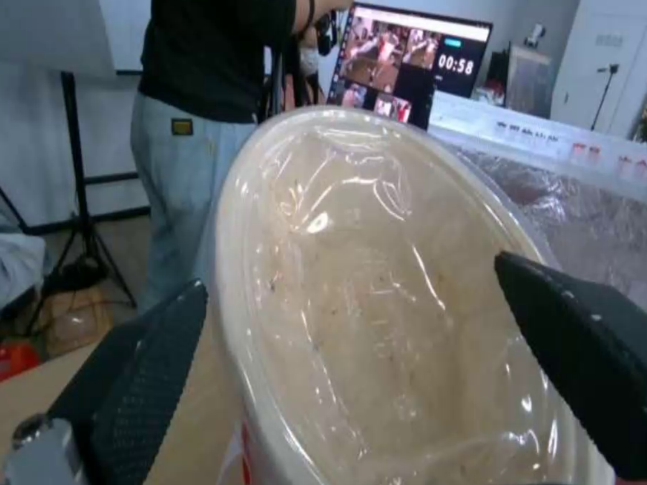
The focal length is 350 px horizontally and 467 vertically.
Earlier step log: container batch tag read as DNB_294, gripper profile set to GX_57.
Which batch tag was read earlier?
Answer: DNB_294
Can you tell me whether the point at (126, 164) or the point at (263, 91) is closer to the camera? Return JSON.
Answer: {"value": "point at (263, 91)"}
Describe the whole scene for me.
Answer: A pale, rounded container covered in shiny clear plastic fills the middle of the view, with a dark gripper finger on each side. Behind it, someone in a black top and light blue jeans stands near a screen showing several video feeds and a timer. There are also black stands, a plastic-wrapped item on the right and pale walls.
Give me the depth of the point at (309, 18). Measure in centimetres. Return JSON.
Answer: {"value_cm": 83}
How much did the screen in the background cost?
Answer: Can't tell its price from a photo.
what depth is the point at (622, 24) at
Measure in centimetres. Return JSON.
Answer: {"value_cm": 405}
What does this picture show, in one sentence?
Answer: A close-up of a plastic-covered, pale round container between two black gripper fingers, with a person and a lit screen in the background.
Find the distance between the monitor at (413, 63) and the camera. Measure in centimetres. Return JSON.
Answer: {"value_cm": 123}
